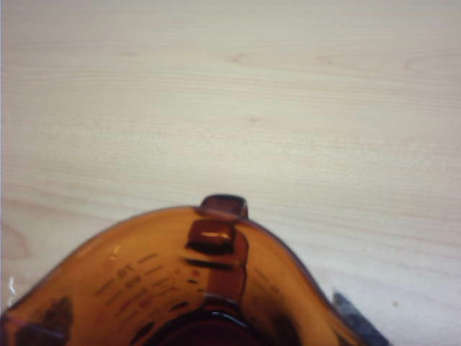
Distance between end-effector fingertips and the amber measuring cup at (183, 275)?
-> 1.1 cm
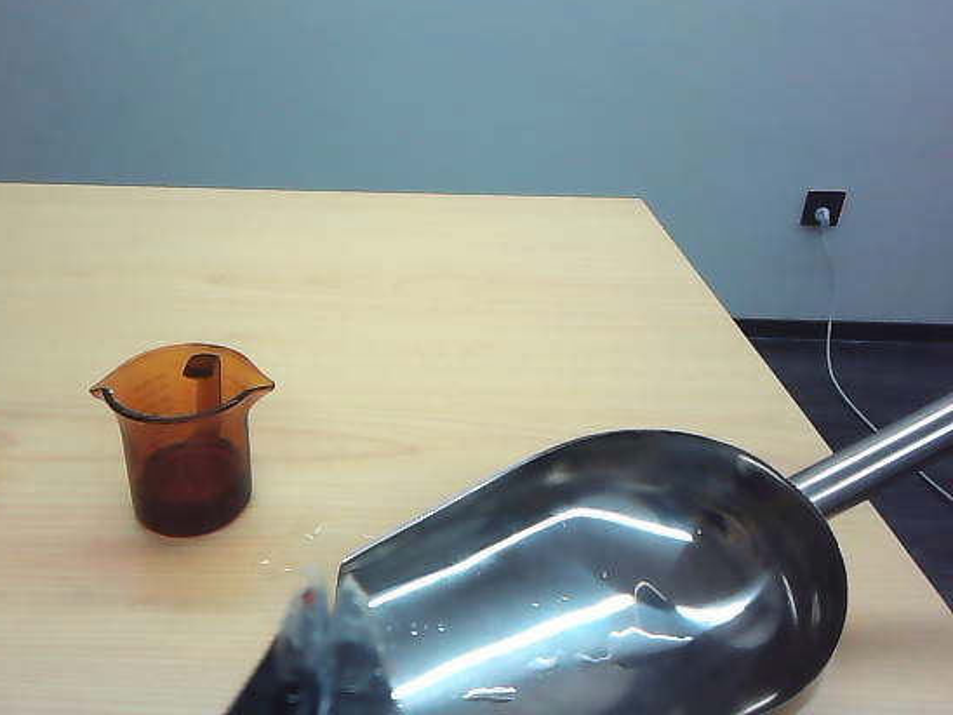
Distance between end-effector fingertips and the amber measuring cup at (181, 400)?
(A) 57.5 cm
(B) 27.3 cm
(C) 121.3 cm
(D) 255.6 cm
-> B
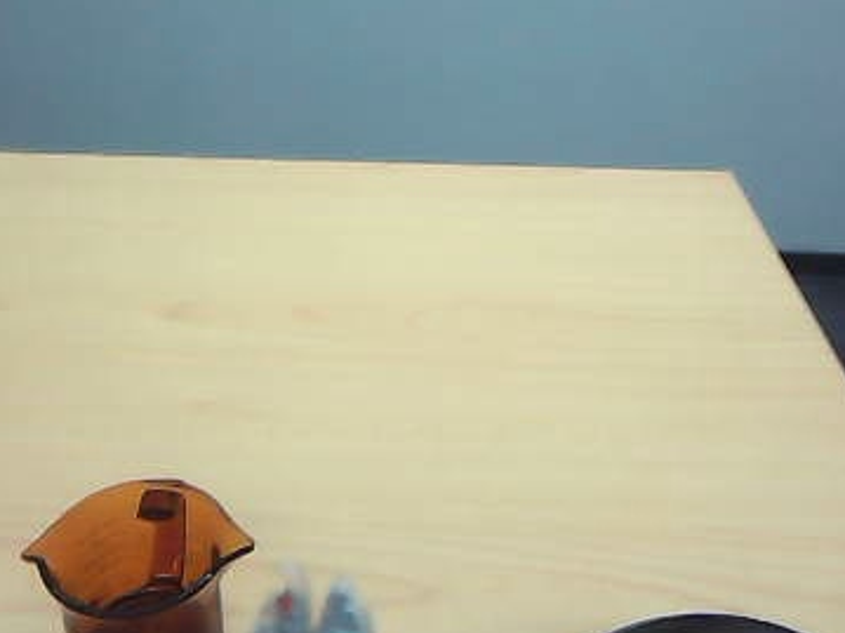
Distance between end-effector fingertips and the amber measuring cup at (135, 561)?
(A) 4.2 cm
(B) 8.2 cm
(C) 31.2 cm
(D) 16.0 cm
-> C
